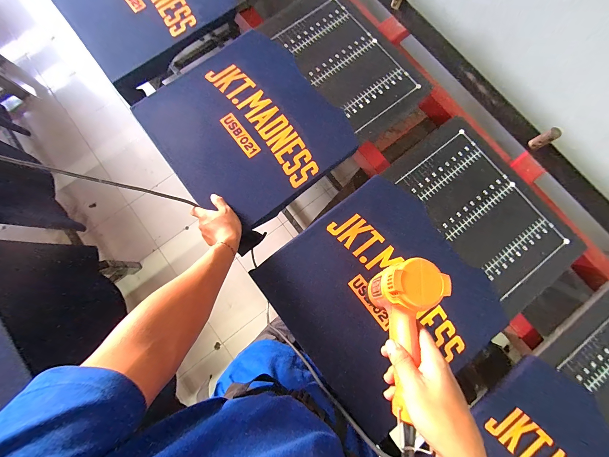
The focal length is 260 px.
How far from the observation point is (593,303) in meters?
0.537

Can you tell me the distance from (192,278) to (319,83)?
1.733ft

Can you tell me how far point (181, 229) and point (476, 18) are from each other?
150.1cm

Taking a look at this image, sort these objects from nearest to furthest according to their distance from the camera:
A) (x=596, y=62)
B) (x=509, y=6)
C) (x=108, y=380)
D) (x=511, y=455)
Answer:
(x=108, y=380) → (x=511, y=455) → (x=596, y=62) → (x=509, y=6)

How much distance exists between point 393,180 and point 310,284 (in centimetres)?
29.1

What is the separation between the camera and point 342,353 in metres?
0.503

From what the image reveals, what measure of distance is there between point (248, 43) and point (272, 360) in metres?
0.730

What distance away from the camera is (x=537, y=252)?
0.552m

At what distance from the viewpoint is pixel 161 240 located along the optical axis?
145.6 centimetres

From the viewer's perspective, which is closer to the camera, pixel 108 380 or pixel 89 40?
pixel 108 380

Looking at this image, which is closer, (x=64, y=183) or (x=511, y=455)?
(x=511, y=455)

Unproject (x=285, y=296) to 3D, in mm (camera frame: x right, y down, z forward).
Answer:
(-39, 143, 544)

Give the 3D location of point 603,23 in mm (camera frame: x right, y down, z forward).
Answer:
(609, -418, 529)

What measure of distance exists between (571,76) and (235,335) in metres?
1.541

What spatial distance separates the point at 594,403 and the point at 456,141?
591mm

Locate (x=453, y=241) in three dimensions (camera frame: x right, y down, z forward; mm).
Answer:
(319, 28, 557)

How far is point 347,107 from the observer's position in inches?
23.80

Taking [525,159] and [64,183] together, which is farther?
[64,183]

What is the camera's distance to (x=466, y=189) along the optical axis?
1.885 feet

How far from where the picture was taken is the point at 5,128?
1.515 metres

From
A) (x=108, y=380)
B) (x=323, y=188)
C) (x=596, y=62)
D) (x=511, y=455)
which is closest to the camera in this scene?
(x=108, y=380)

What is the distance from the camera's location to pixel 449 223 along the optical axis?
22.08 inches

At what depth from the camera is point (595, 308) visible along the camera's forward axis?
53.7 centimetres
